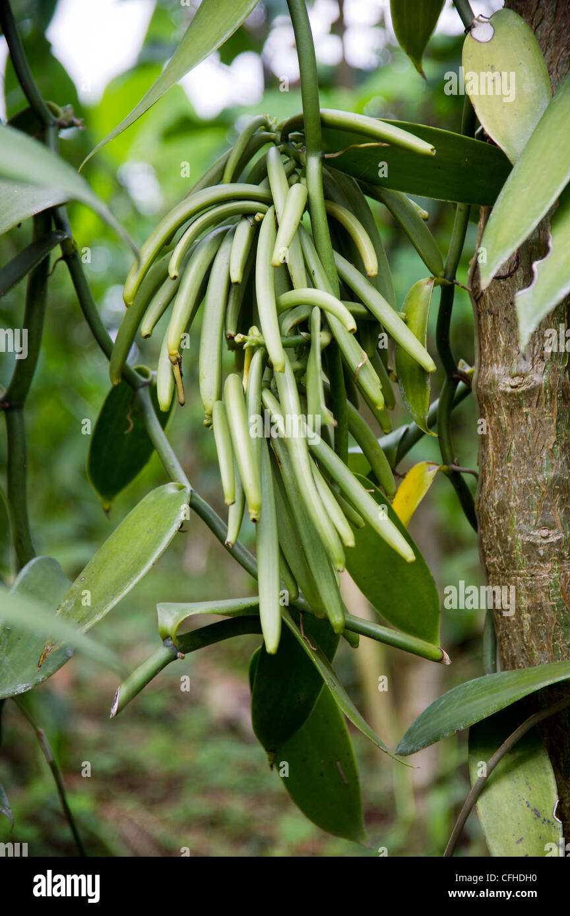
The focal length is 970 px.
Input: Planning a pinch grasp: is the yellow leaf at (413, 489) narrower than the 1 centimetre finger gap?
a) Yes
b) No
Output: b
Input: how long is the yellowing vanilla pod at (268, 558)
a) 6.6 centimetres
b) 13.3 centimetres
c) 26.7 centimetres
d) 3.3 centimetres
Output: b
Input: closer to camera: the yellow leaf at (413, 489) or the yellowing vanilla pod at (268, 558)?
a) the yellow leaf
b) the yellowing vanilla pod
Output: b
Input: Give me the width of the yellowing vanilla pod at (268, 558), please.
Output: 1.2 centimetres
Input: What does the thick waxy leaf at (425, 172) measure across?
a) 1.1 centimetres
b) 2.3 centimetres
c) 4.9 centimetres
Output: c
